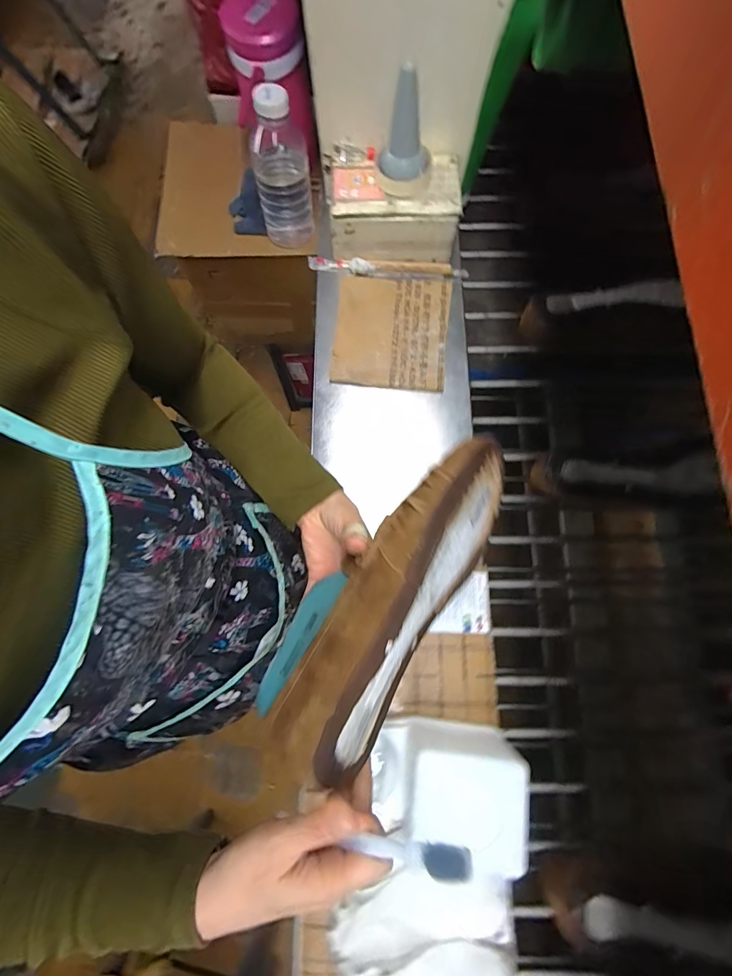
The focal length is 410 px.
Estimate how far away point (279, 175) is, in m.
0.651
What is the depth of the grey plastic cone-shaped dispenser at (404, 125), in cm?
54.7
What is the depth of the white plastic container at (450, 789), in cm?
43.4
